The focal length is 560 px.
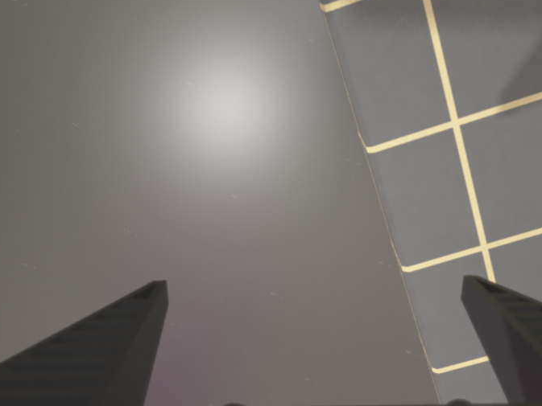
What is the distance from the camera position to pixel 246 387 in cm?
133.0

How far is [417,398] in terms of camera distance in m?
1.33

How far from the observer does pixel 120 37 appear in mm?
1042

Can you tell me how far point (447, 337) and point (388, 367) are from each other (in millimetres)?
1137

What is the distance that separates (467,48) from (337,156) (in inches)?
36.69

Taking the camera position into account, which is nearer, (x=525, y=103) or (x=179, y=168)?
(x=525, y=103)

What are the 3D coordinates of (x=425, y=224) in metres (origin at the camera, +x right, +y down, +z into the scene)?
(0.059, 0.008, 0.211)

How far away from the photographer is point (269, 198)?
45.38 inches

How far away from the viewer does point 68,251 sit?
47.53 inches

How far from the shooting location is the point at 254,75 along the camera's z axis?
3.483 feet

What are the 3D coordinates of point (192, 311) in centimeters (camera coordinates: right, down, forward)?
(-17.8, 24.5, 125.6)

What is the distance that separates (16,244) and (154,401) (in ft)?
1.62

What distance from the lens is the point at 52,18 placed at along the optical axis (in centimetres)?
103.3

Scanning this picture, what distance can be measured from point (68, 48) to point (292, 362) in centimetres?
83.0

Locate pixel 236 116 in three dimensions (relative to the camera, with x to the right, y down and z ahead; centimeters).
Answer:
(-6.8, -17.0, 109.1)

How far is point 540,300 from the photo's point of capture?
0.728 feet

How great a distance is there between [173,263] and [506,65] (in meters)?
1.08

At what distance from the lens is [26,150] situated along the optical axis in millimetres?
1127

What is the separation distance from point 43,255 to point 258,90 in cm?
59.0
